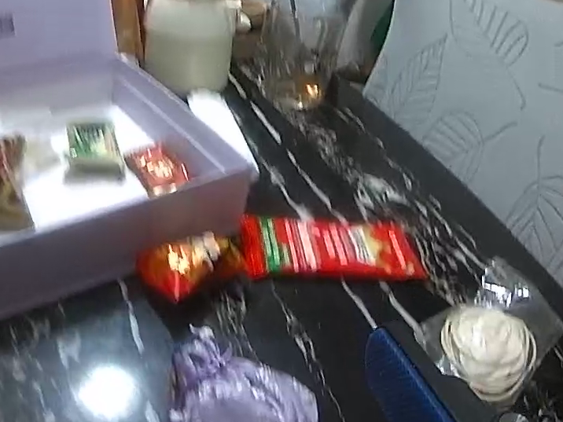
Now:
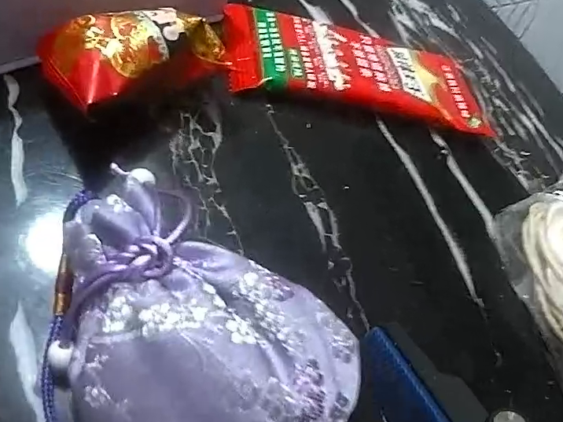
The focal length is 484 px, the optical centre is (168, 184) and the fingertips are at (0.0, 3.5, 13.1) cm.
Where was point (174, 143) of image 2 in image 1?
[219, 313]
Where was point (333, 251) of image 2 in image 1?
[311, 361]
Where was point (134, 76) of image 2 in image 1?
[196, 281]
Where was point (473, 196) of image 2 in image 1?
[407, 317]
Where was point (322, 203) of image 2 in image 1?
[304, 336]
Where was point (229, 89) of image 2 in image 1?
[248, 278]
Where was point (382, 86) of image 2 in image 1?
[342, 262]
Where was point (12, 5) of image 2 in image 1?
[120, 240]
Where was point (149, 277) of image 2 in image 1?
[217, 375]
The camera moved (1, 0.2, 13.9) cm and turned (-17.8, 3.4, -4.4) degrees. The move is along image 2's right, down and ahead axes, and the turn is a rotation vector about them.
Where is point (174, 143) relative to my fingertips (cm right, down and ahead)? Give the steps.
Same point in image 1: (219, 313)
Lens distortion: too large to triangulate
Depth by eye ≈ 16.9 cm
Right of the camera = (x - centre x) * depth / focal length = (174 - 168) * 16.9 / 484 = 0.2 cm
Down from the camera = (y - centre y) * depth / focal length = (143 - 184) * 16.9 / 484 = -1.4 cm
From the fingertips = (right, down, depth) - fingertips = (0.2, -1.4, 16.9) - (0.0, 3.5, 13.1) = (0.2, -4.9, 3.8) cm
If I closed now, would that point be between the fingertips? no
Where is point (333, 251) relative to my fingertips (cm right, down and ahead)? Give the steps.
Same point in image 1: (311, 361)
Lens distortion: too large to triangulate
Depth by eye ≈ 15.4 cm
Right of the camera ≈ 5.5 cm
Down from the camera ≈ 2.2 cm
From the fingertips = (right, down, depth) - fingertips = (5.5, 2.2, 15.4) - (0.0, 3.5, 13.1) = (5.5, -1.3, 2.3) cm
If I closed now, would that point be between the fingertips? no
